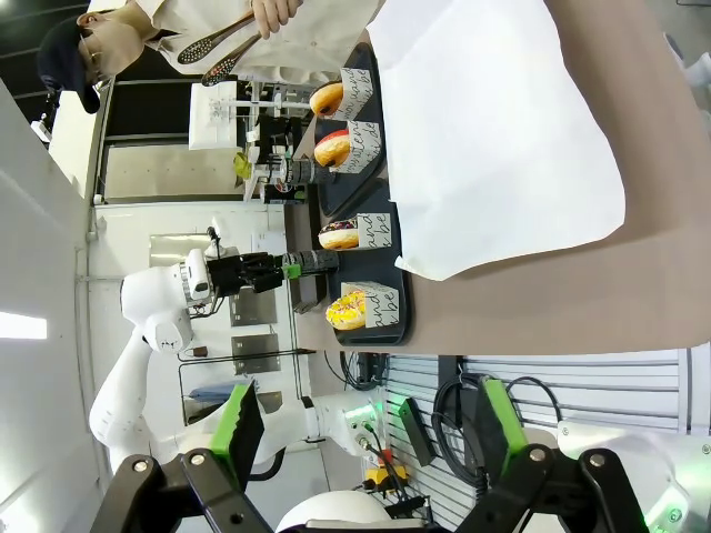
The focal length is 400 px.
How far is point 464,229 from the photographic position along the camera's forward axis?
0.401m

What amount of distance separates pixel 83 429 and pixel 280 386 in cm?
169.6

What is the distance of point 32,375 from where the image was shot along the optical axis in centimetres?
193.6

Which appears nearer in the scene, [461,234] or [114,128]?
[461,234]

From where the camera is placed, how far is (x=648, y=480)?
0.983ft

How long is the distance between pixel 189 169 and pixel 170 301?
3176 mm

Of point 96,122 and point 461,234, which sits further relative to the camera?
point 96,122

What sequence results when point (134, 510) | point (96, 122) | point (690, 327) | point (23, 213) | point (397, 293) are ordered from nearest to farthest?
point (134, 510), point (690, 327), point (397, 293), point (23, 213), point (96, 122)

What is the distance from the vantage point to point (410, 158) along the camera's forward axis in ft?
1.540

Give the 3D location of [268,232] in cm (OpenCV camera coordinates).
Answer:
(-71.2, -40.8, 348.9)

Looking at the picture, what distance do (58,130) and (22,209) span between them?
141.1 cm

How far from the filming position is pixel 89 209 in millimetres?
2995

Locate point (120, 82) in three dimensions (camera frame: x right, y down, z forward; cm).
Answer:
(-229.0, -196.5, 327.1)

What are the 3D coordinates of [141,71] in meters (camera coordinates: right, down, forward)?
(-2.096, -2.093, 3.343)

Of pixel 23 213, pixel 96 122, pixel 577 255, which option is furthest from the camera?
pixel 96 122

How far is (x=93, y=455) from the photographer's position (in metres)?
2.605

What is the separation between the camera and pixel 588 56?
0.815ft

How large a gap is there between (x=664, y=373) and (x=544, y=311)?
0.150m

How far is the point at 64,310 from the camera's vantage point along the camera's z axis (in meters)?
2.497

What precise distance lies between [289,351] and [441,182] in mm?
3078

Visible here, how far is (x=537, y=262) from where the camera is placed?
33.4 centimetres

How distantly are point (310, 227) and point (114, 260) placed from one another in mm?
2946

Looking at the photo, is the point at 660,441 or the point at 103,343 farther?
the point at 103,343
